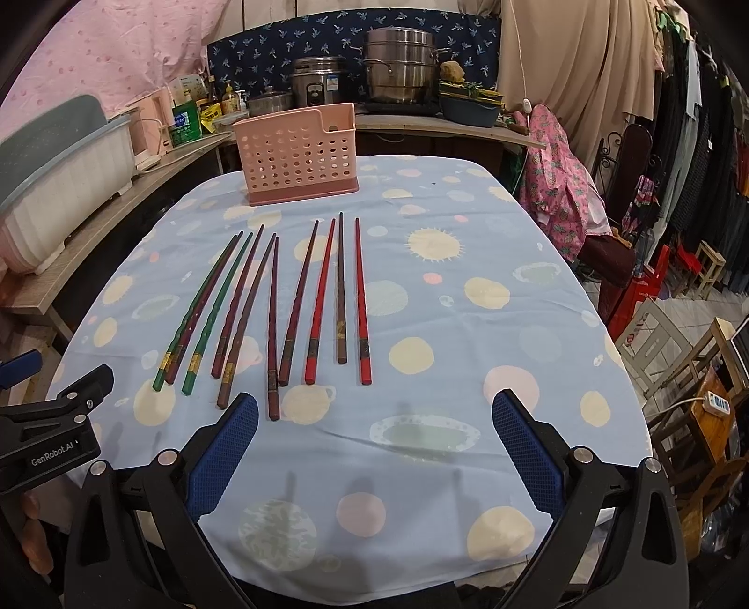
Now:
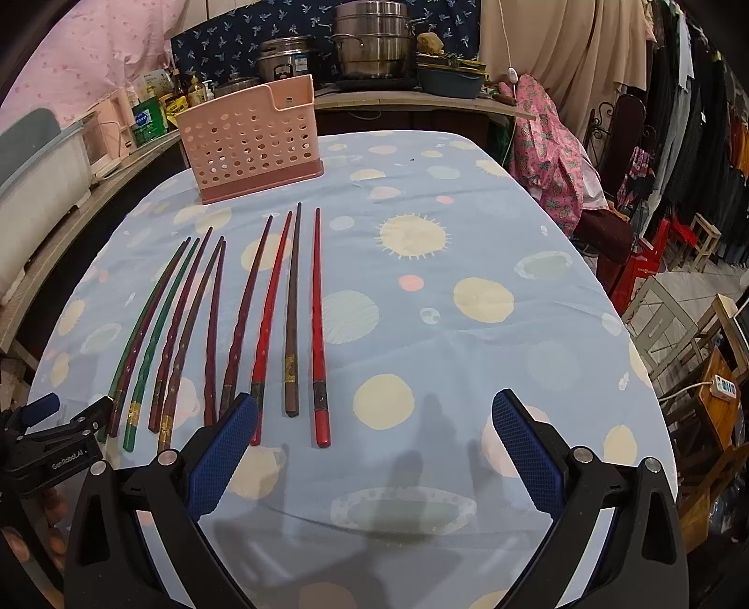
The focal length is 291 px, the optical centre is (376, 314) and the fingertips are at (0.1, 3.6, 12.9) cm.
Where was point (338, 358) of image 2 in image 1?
[378, 325]
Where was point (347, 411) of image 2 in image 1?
[384, 361]
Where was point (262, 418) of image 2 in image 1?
[317, 365]
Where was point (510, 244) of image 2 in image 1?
[511, 255]
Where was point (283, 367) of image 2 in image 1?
[335, 329]
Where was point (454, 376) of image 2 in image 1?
[463, 343]
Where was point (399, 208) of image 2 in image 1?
[423, 222]
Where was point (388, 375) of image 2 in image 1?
[415, 338]
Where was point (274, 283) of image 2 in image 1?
[324, 271]
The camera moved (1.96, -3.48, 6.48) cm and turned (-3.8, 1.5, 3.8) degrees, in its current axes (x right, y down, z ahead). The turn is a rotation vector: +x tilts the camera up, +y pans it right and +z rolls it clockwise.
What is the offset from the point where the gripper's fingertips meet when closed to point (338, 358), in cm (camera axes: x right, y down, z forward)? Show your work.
Match in image 1: (378, 325)
Lens distortion: small
Corrected for the turn = (378, 325) rotated by (3.8, -1.5, -3.8) degrees = (370, 306)
Disparity in y = 306 - 358 = -52 px
Pixels from centre = 306 - 314 = -8 px
Depth = (focal length × move down - pixels from centre × move ahead) / disparity = (291 × (-3.48) - (-8) × 6.48) / (-52) = (-1012.68 - (-51.84)) / (-52) = -960.84 / (-52) = 18.5 cm
Right of the camera = (x - centre x) × depth / focal length = (338 - 376) × 18.5 / 291 = -2.4 cm
Down from the camera = (y - centre y) × depth / focal length = (358 - 314) × 18.5 / 291 = 2.8 cm
From the fingertips = (right, down, depth) - fingertips = (-2.4, 2.8, 18.5) - (0.1, 3.6, 12.9) = (-2.5, -0.8, 5.6) cm
Between the fingers? no
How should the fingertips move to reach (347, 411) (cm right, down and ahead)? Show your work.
Match in image 1: (384, 361)
Lens distortion: small
Corrected for the turn = (384, 361) rotated by (3.8, -1.5, -3.8) degrees = (379, 341)
Disparity in y = 341 - 411 = -70 px
Pixels from centre = 341 - 314 = 27 px
Depth = (focal length × move down - pixels from centre × move ahead) / disparity = (291 × (-3.48) - 27 × 6.48) / (-70) = (-1012.68 - 174.96) / (-70) = -1187.64 / (-70) = 17.0 cm
Right of the camera ≈ -1.8 cm
Down from the camera ≈ 5.9 cm
From the fingertips = (right, down, depth) - fingertips = (-1.8, 5.9, 17.0) - (0.1, 3.6, 12.9) = (-1.9, 2.3, 4.1) cm
Between the fingers? no
